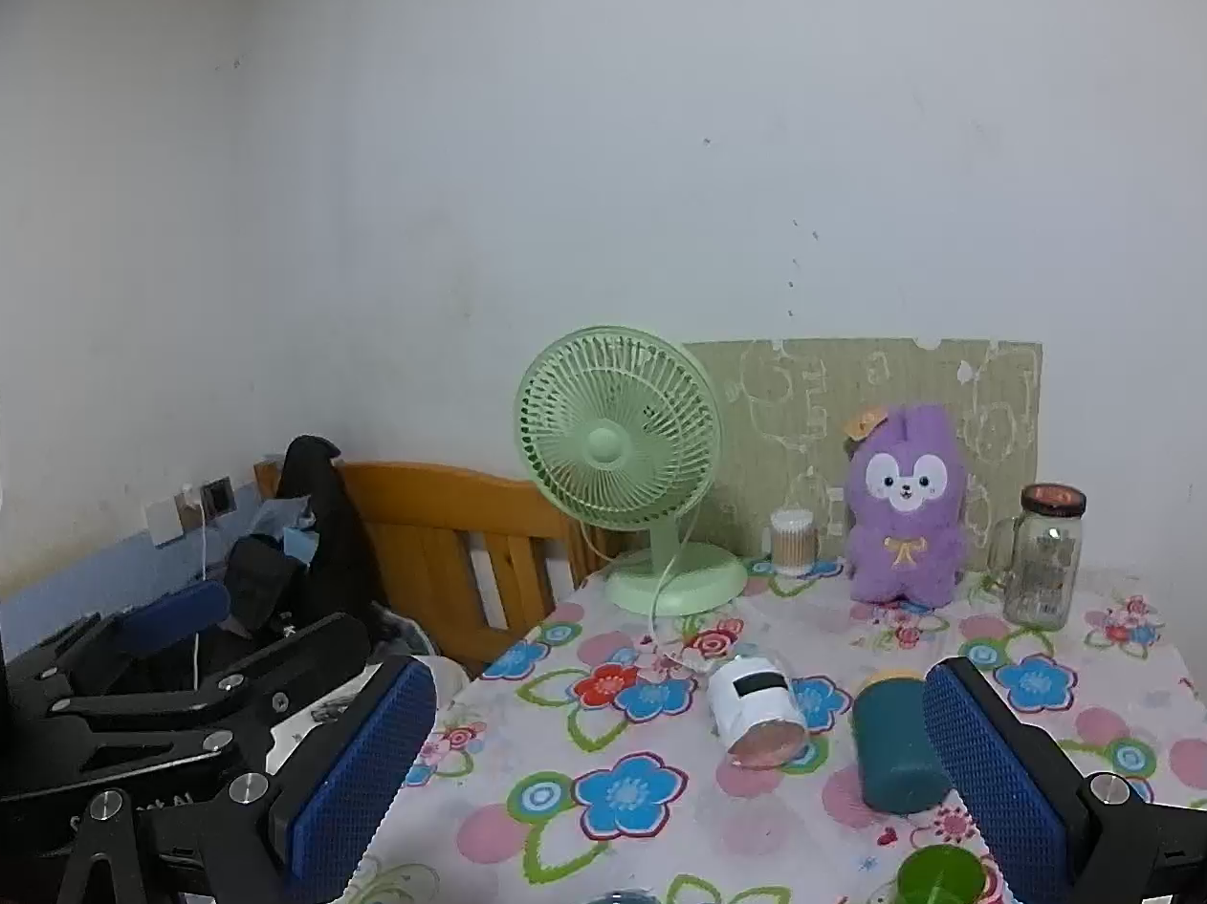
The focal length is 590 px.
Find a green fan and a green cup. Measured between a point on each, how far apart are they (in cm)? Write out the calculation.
Green fan: pixel (615, 411), depth ≈ 55.7 cm
Green cup: pixel (939, 881), depth ≈ 26.8 cm
Offset in the image plane ≈ 37.6 cm
Depth offset = 55.7 - 26.8 = 28.9 cm
Straight-line distance = √(offset in the image plane² + depth offset²) = √(37.6² + 28.9²) = 47.4 cm
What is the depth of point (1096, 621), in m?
0.514
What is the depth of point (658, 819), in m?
0.375
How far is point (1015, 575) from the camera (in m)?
0.532
